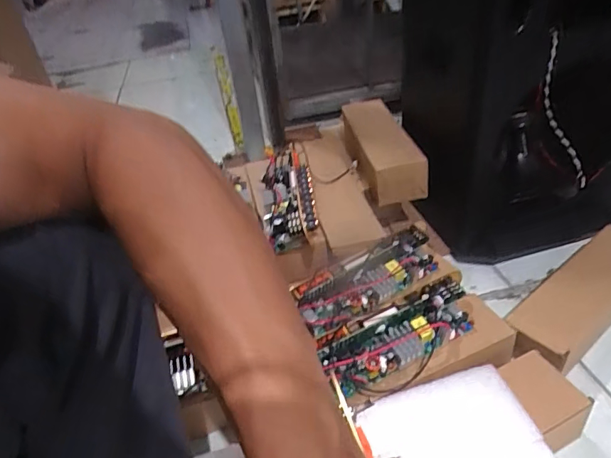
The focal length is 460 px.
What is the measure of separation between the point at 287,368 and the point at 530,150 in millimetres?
834

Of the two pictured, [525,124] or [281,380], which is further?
[525,124]

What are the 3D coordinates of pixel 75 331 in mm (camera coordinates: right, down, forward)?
(-119, 53, 245)

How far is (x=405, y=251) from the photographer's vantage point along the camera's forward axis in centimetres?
72.8

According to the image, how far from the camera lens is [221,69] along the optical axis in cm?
203.5

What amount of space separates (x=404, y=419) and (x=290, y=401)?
6.18 inches

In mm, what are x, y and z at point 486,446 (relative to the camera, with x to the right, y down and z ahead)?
(107, 128, 270)

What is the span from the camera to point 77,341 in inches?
9.71

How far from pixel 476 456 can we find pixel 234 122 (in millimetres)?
1361

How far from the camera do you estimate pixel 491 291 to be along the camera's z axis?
79.5 cm

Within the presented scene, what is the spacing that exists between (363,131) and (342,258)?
432 mm

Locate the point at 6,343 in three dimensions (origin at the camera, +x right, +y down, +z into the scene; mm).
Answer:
(-140, 53, 222)

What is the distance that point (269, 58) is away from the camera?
49.79 inches

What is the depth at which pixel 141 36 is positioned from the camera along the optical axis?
8.051 ft

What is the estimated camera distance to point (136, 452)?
32.5cm

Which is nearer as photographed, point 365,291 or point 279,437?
point 279,437

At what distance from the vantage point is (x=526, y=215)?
0.834 m

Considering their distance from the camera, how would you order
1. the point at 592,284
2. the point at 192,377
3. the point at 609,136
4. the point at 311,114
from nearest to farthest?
1. the point at 192,377
2. the point at 592,284
3. the point at 609,136
4. the point at 311,114

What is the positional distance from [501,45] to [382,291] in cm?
41.1

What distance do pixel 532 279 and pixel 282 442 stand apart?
2.612 ft

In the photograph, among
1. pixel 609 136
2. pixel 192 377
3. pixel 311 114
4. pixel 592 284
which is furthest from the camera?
pixel 311 114

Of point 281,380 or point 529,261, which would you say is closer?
point 281,380

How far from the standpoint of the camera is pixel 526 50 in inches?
27.09
